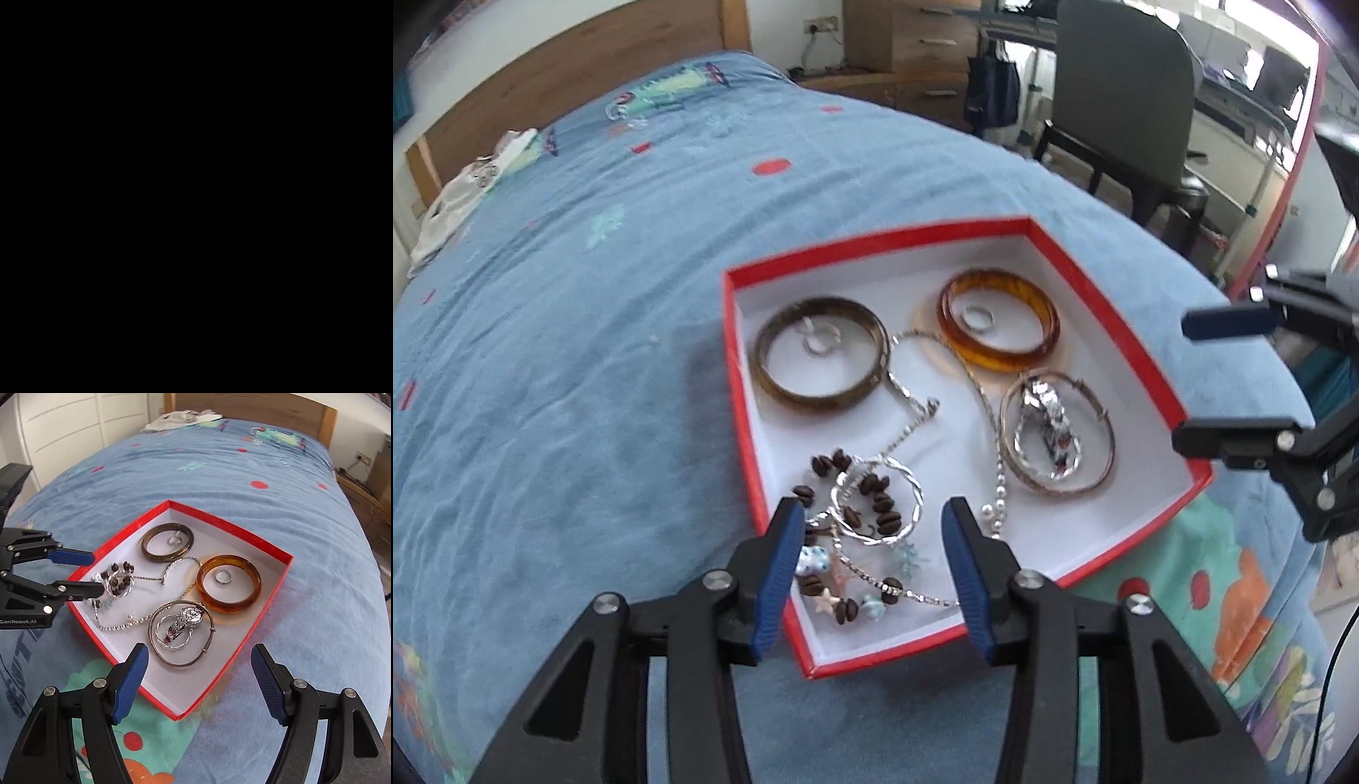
the watch at pixel (1055, 431) range from camera:
0.182 m
dist the watch at pixel (1055, 431) to the red-rimmed white box at pixel (737, 384):
0.156 m
depth at the red-rimmed white box at pixel (737, 384):
0.163 m
